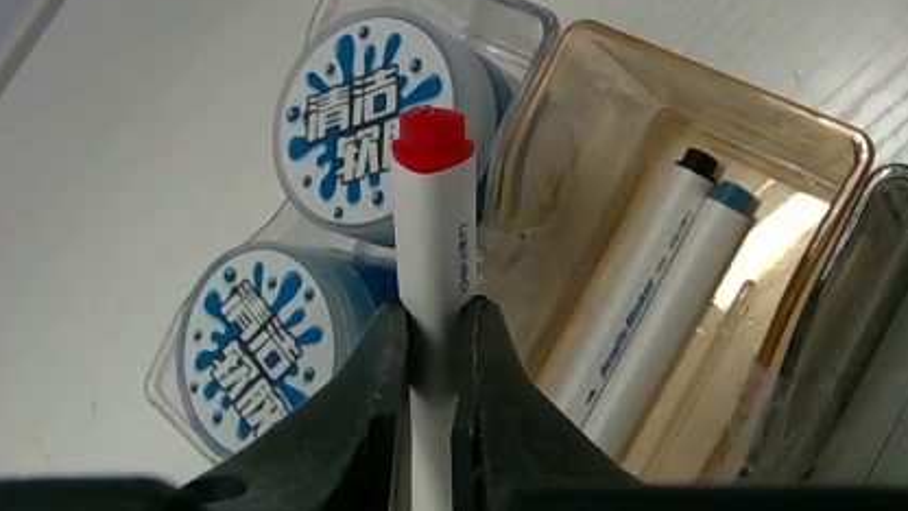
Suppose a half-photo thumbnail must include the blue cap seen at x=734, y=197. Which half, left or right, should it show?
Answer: right
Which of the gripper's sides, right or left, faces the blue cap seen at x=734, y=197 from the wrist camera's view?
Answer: right
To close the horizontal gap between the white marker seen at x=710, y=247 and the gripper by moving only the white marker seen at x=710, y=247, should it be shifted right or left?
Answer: left
